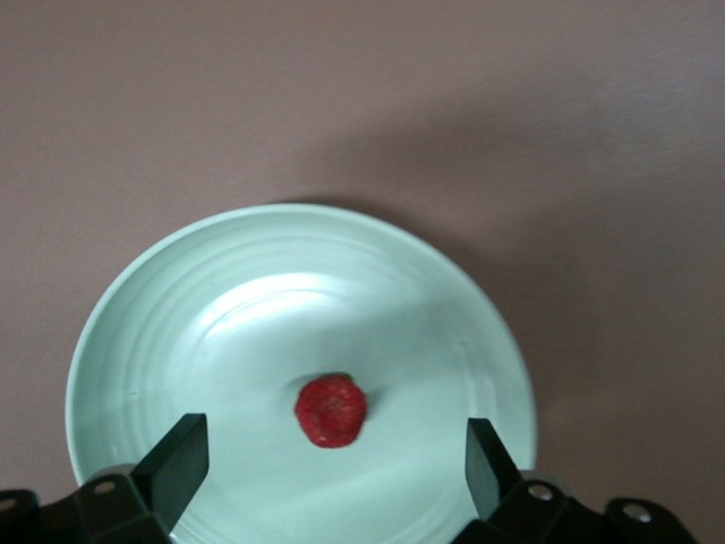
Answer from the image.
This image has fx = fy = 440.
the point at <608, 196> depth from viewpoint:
19 cm
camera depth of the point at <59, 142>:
19 cm
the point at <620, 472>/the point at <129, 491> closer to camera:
the point at <129, 491>
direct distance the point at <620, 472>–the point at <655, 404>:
4 cm
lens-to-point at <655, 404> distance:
20 cm
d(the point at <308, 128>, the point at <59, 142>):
11 cm
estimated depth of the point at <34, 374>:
21 cm
